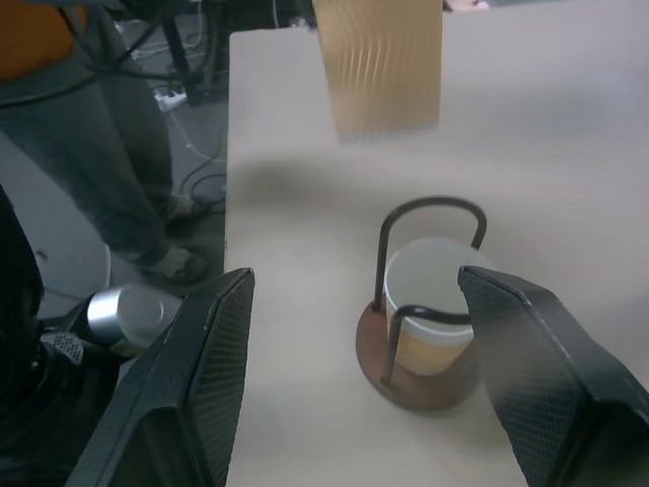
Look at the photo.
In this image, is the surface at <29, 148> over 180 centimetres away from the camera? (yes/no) no
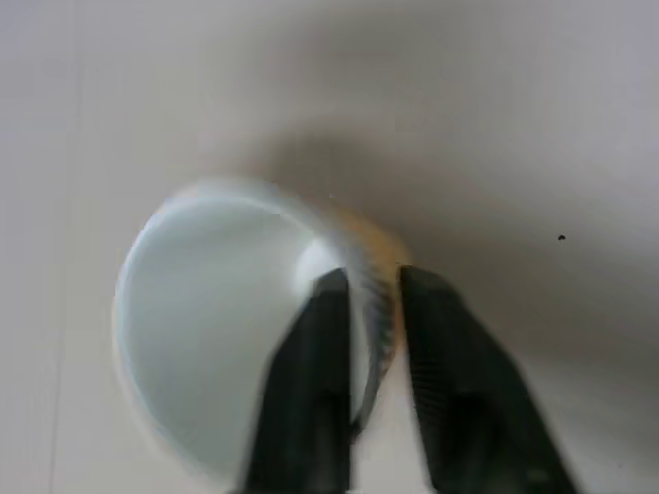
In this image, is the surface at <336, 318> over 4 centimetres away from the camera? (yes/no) yes
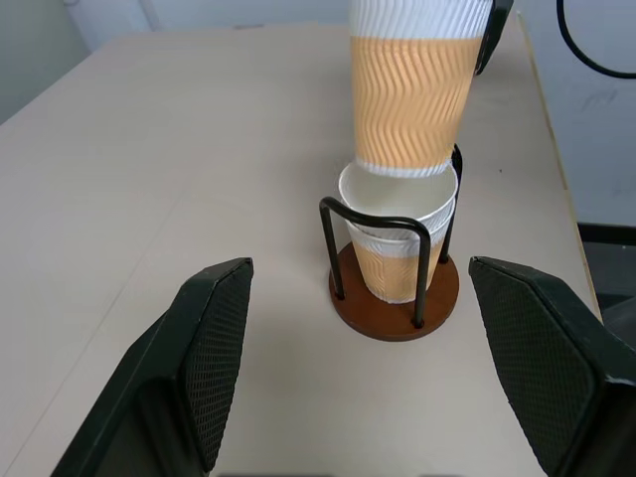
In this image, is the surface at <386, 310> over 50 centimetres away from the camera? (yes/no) no
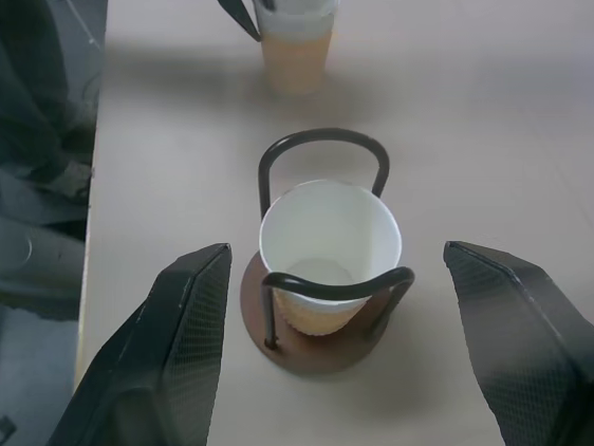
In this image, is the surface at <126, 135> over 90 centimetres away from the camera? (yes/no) no
